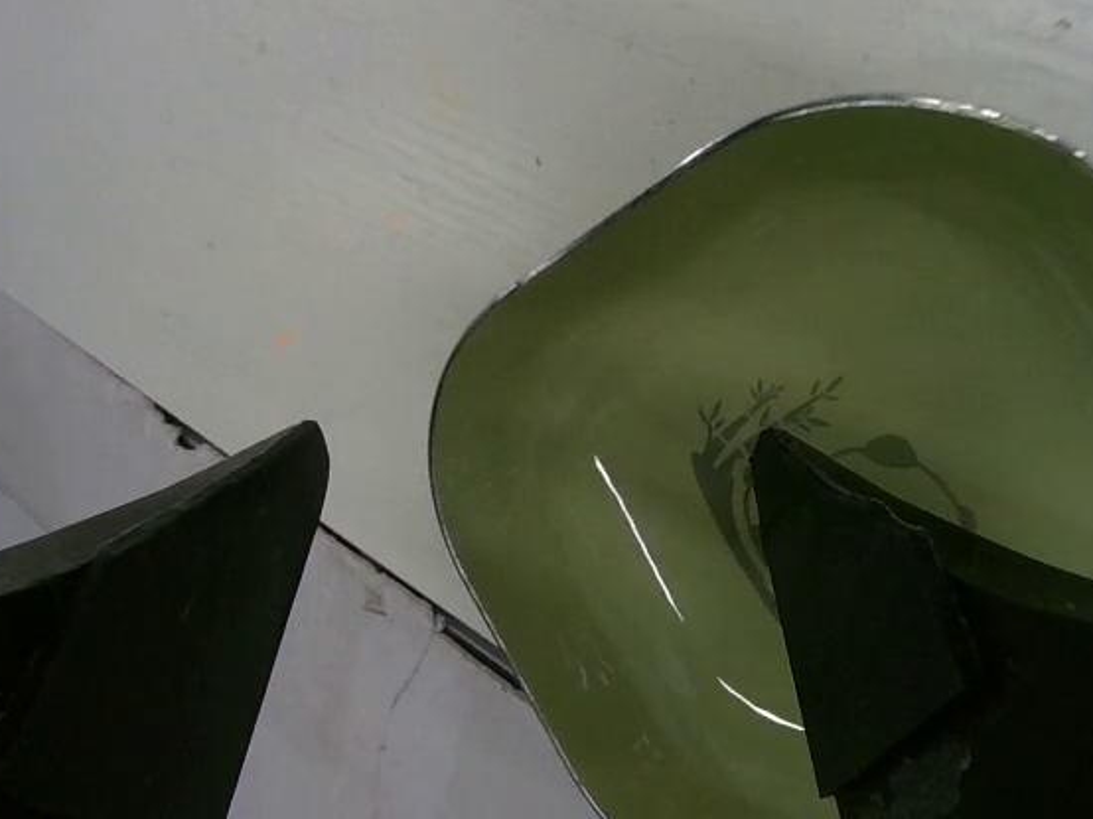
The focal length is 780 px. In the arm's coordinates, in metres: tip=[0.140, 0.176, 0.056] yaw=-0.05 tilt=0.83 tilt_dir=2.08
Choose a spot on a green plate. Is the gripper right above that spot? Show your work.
Green plate: pixel (886, 308)
Where the gripper would land: (618, 403)
Offset right in the picture ≈ 0.056 m
Offset up in the picture ≈ 0.026 m
Picture right, in the arm's axes = (cos(yaw), sin(yaw)) = (cos(-0.05), sin(-0.05)) = (0.999, -0.050)
Picture up, in the arm's axes = (-sin(yaw), cos(yaw)) = (0.050, 0.999)
Move = offset right * picture right + offset up * picture up = 0.056 * (0.999, -0.050) + 0.026 * (0.050, 0.999) = (0.057, 0.023) m
Target = tip + move = (0.140, 0.176) + (0.057, 0.023) = (0.197, 0.199) m
Distance to move = sqrt(0.057^2 + 0.023^2) = 0.061 m
Lined up (within 0.02 m)? 0.061 >= 0.02, so no
